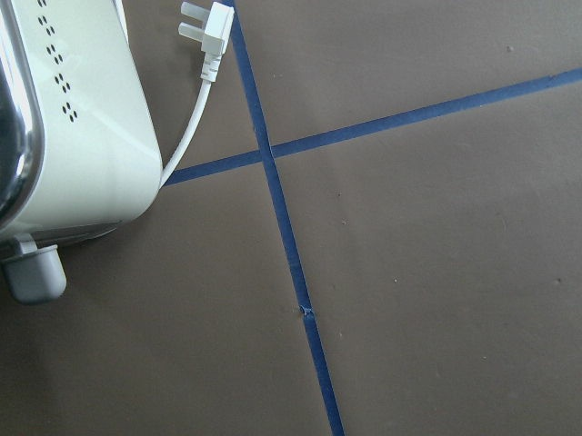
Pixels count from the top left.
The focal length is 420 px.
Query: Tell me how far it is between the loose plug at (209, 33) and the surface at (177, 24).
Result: 48 millimeters
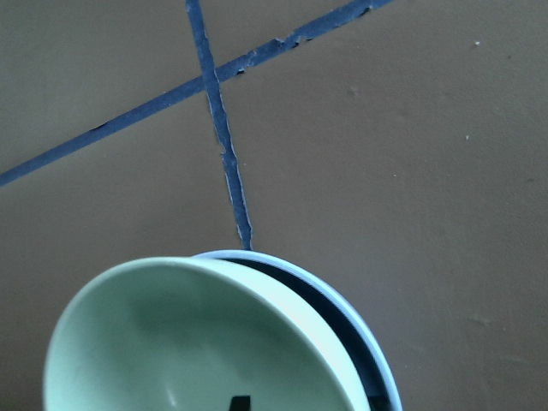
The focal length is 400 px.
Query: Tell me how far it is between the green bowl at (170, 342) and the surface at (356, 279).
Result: 98 millimeters
